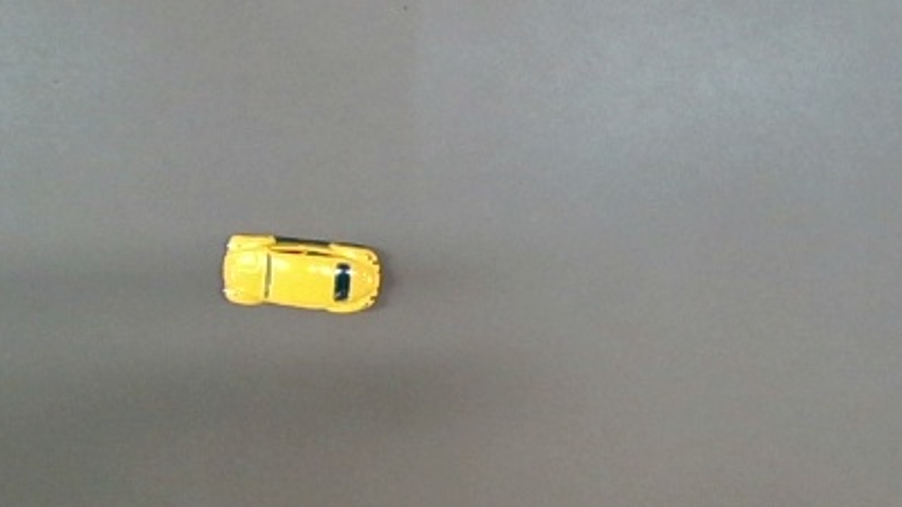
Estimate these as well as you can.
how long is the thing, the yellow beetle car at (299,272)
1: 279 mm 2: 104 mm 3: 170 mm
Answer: 2
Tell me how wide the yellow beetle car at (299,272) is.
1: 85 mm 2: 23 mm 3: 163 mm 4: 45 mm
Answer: 4
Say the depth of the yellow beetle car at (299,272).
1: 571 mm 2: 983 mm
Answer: 1
